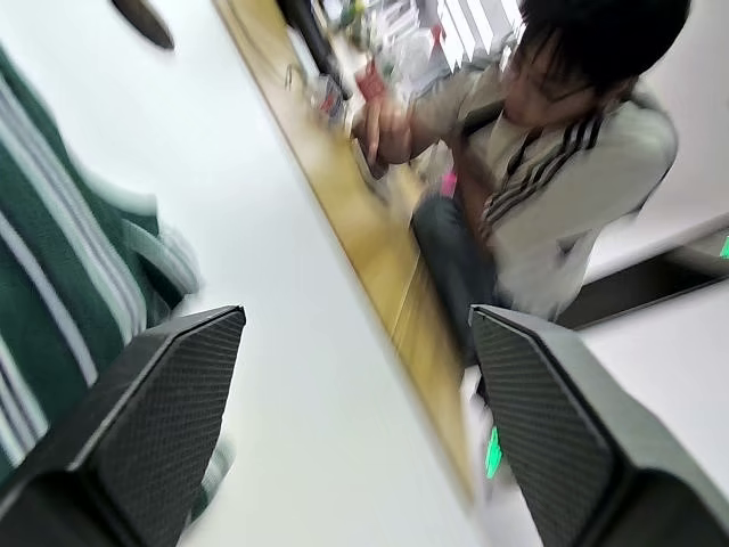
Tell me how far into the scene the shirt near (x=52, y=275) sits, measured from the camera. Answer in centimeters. Roughly 10.5 cm from the viewpoint.
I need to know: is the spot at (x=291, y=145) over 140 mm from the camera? Yes.
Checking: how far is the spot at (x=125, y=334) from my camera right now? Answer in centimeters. Approximately 11.8 cm.
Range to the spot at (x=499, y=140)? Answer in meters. It's 0.703 m away.
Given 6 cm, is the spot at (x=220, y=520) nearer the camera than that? No.
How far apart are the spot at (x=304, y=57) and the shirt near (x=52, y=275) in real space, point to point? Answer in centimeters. About 54.8 cm.
